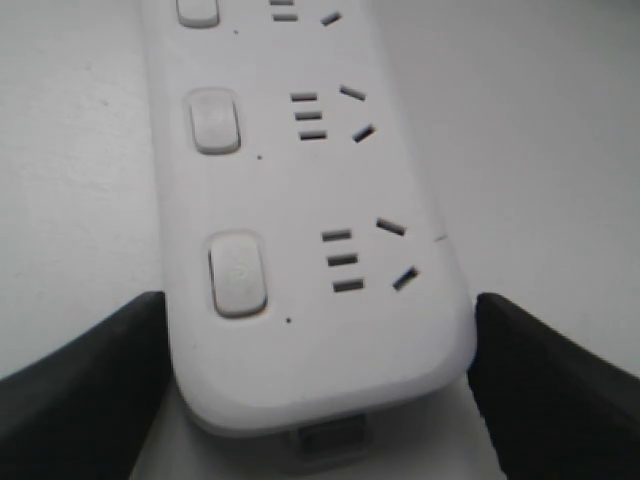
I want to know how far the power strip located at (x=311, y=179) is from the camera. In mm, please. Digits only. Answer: 124
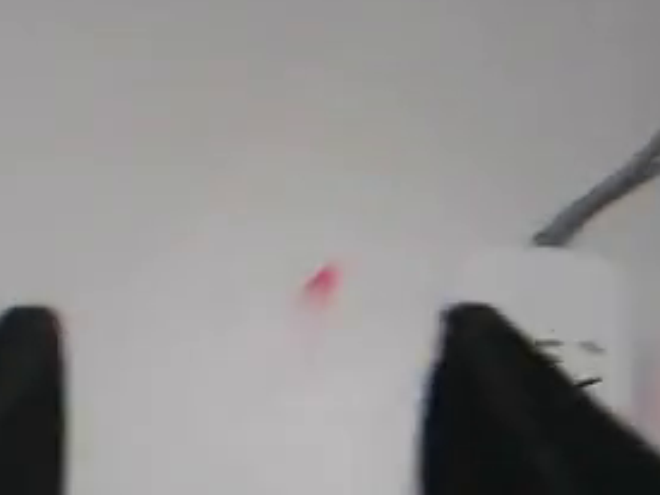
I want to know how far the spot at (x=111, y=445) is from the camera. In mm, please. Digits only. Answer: 456
